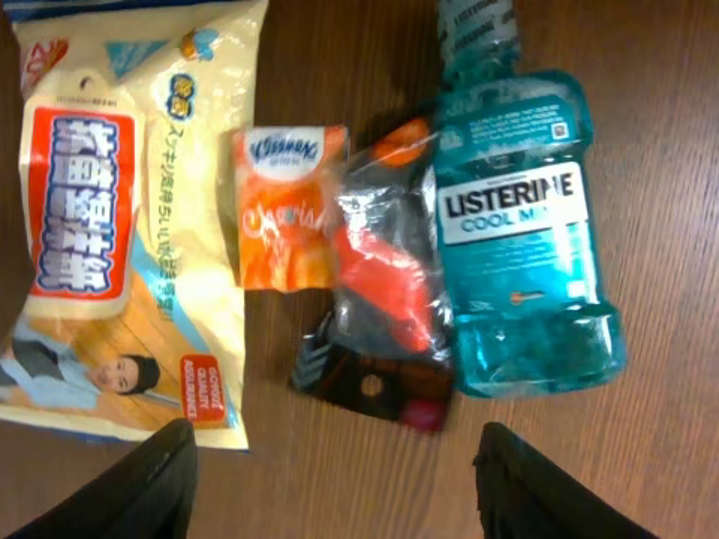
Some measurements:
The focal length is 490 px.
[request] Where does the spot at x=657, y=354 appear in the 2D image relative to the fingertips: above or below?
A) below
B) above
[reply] B)
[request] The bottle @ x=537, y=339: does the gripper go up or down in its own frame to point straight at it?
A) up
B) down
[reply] B)
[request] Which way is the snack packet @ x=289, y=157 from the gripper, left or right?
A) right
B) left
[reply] B)
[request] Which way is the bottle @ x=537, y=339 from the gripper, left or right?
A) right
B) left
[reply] A)
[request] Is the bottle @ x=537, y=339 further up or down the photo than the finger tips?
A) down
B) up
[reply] B)
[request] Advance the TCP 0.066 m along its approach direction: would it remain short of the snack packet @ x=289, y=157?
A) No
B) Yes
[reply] B)
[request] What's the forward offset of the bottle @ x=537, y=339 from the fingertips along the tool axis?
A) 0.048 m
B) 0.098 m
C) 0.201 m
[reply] B)
